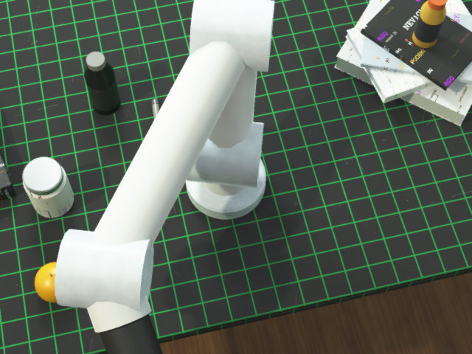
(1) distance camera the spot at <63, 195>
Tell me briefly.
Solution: About 134 centimetres.
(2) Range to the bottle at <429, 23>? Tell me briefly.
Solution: Around 139 centimetres.
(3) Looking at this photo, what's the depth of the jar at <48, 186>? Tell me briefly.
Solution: About 130 centimetres.
